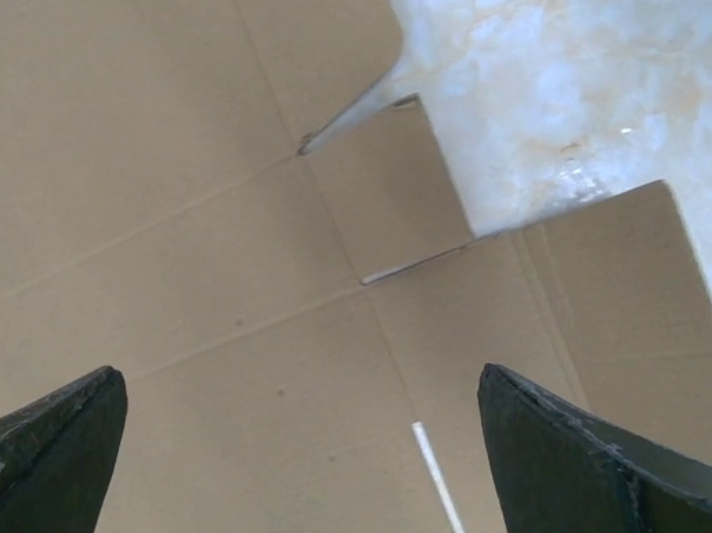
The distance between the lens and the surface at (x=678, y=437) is 20.0 centimetres.
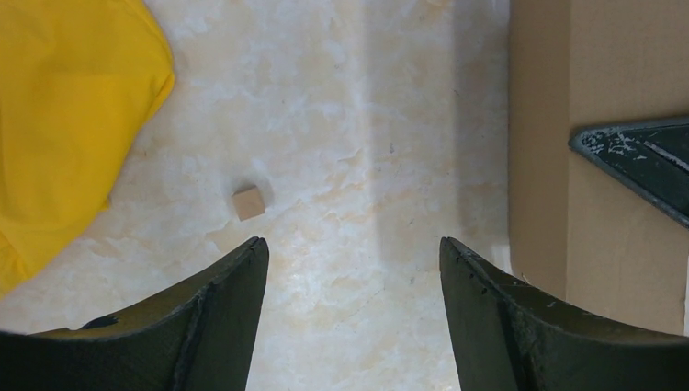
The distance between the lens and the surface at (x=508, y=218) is 42.9 centimetres.
